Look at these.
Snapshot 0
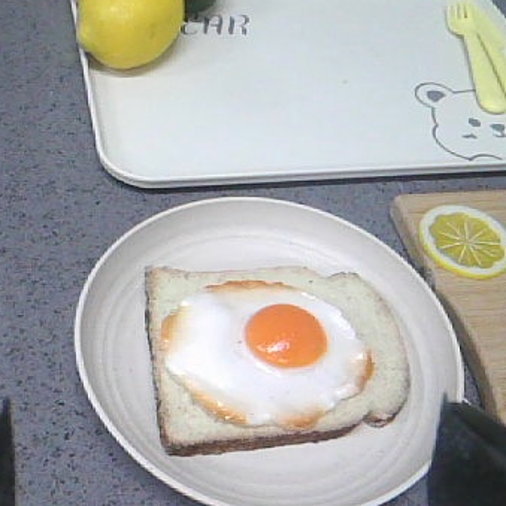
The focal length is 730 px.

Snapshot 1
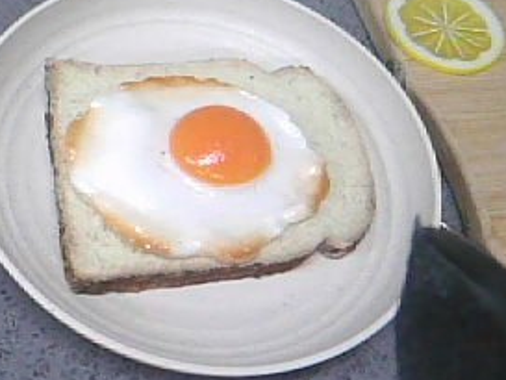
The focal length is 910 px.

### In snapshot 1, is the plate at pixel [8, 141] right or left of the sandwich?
left

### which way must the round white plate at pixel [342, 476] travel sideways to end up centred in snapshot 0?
left

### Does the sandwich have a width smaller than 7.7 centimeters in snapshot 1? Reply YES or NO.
NO

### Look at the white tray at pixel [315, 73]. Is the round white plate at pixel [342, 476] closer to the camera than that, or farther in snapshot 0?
closer

